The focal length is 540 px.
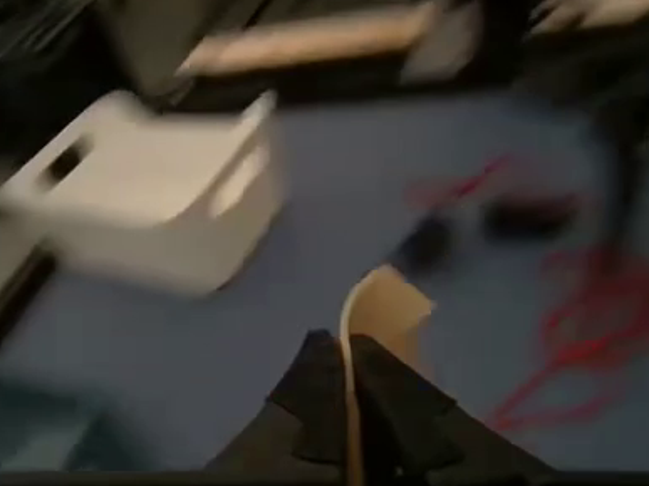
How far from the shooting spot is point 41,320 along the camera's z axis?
0.42m

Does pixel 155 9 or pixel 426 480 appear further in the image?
pixel 155 9

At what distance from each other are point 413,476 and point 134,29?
148.98 inches

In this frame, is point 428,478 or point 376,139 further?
point 376,139

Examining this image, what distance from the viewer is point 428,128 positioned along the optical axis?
475mm

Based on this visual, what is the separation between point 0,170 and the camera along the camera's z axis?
2.58 m

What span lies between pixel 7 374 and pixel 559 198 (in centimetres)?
37.3

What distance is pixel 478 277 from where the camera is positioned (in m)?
0.35

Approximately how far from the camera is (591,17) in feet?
1.64

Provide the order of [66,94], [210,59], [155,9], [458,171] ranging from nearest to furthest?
[458,171] → [210,59] → [66,94] → [155,9]

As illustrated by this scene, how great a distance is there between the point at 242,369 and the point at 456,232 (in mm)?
173

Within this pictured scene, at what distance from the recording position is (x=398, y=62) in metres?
0.54

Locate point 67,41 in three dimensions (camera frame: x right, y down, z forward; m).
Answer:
(-1.007, -0.791, 2.109)

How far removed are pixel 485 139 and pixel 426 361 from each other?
0.21 m

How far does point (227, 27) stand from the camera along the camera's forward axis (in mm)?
2975

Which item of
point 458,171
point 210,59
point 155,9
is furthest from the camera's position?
point 155,9

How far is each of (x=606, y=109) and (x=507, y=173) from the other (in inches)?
5.22

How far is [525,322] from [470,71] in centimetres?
26.6

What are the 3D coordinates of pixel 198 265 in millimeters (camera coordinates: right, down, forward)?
(-86, 16, 368)

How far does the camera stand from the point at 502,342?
0.31 m

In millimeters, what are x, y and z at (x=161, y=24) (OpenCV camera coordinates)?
(-989, -1325, 3300)

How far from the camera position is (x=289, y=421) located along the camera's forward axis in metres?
0.07

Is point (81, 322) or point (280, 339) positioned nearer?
point (280, 339)
